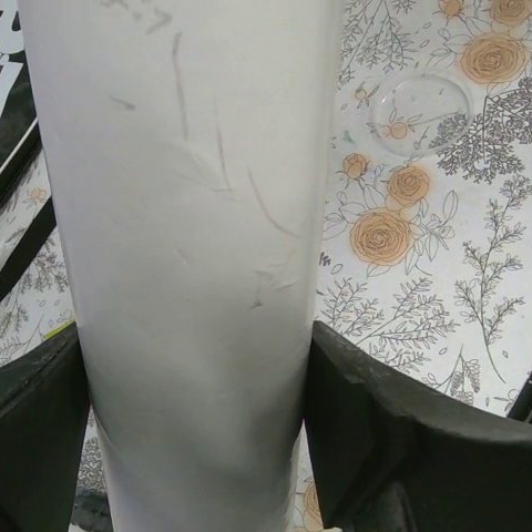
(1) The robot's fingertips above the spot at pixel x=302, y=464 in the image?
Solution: Yes
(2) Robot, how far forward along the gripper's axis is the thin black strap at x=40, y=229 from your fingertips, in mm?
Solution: 220 millimetres
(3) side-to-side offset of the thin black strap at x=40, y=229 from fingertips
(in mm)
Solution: Left: 151 millimetres
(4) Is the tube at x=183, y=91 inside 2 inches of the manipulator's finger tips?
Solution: No
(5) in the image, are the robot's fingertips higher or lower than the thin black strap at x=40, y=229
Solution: Lower
